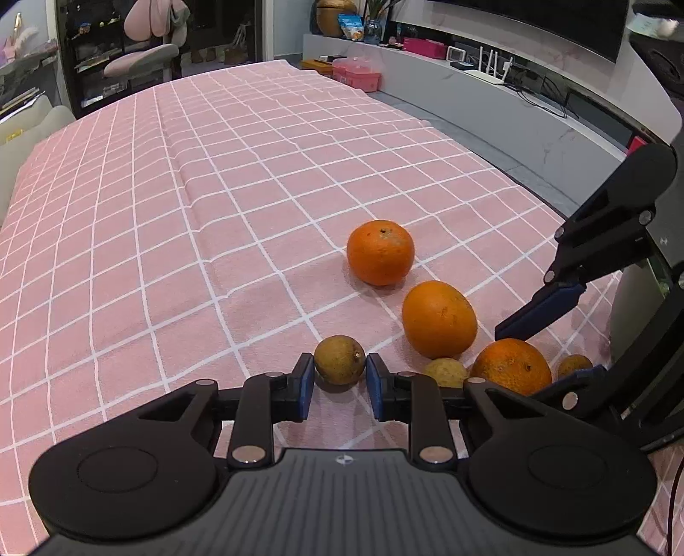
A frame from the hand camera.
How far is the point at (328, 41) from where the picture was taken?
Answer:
roughly 185.1 cm
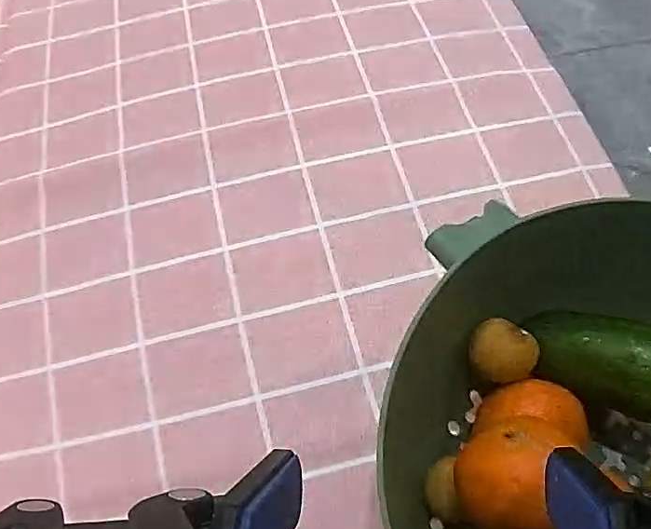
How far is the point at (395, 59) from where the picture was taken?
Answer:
roughly 39.3 cm
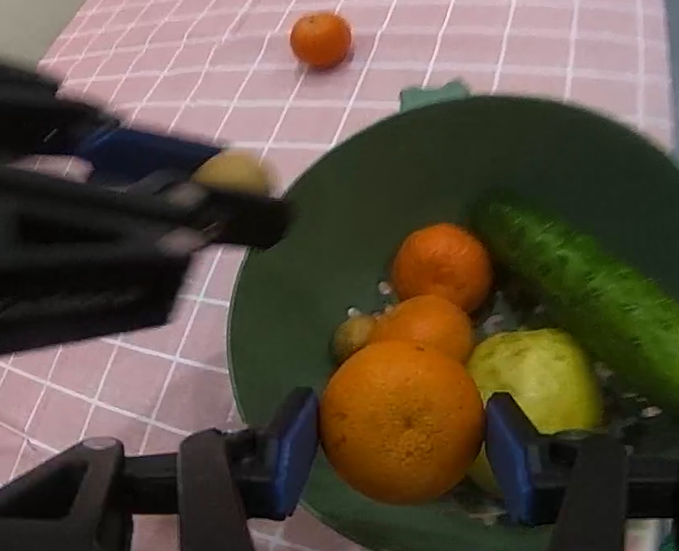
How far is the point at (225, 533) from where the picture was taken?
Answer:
roughly 6.7 cm
